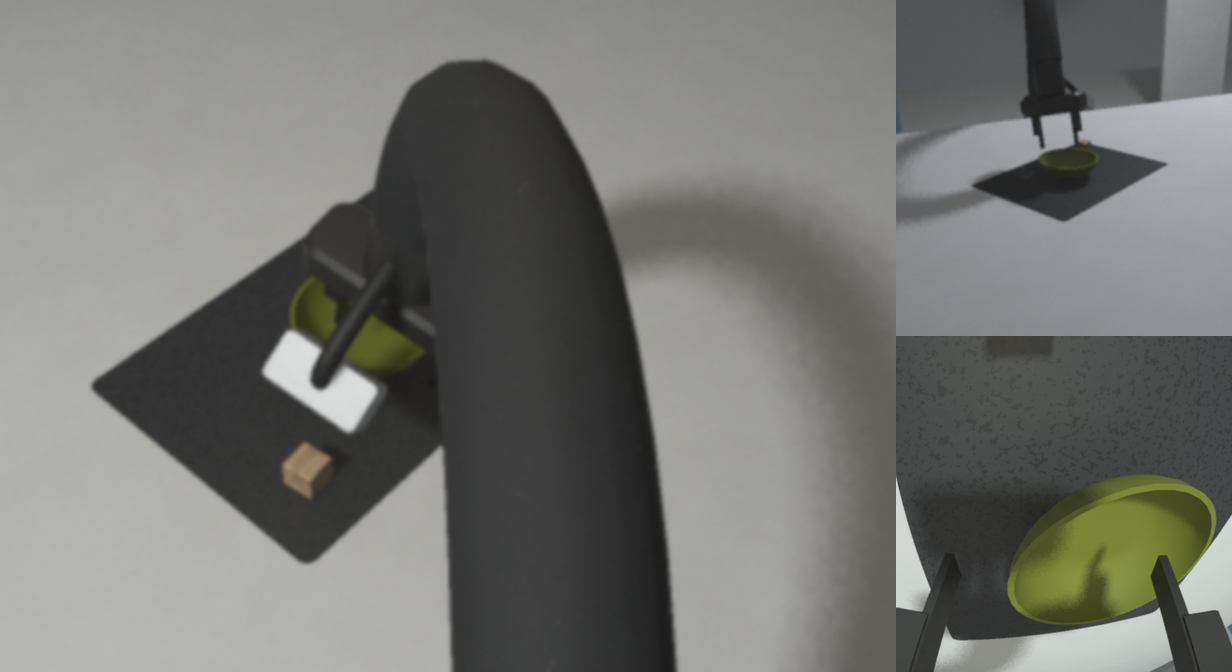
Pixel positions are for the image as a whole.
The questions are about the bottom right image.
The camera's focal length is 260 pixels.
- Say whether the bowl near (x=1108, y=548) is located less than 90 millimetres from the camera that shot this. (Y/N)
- N.
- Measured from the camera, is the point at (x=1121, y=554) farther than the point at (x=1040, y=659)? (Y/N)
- N.
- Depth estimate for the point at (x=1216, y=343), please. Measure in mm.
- 90 millimetres.
